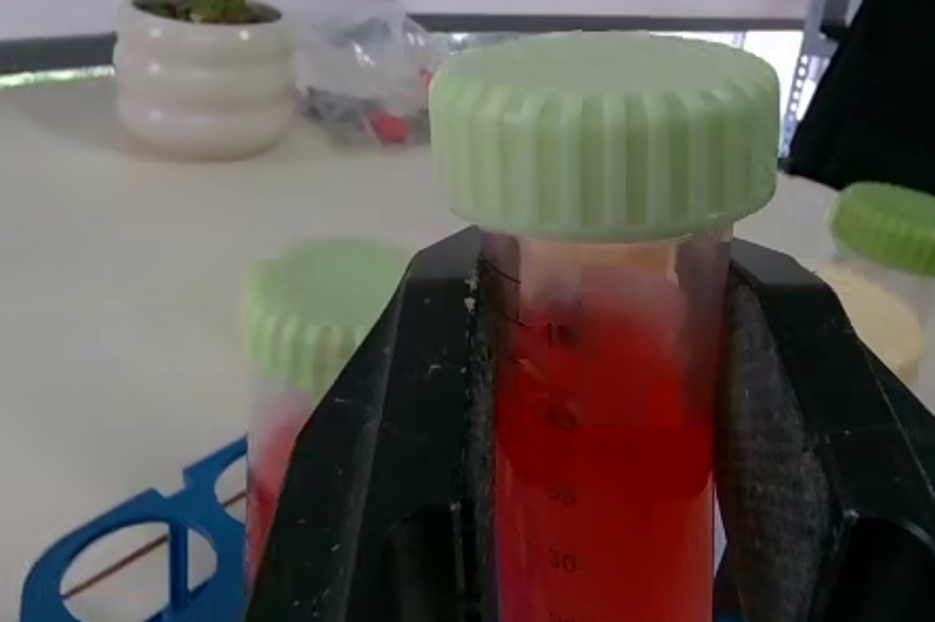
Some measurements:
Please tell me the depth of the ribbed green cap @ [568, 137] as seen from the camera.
7 cm
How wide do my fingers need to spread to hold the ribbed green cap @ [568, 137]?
3 cm
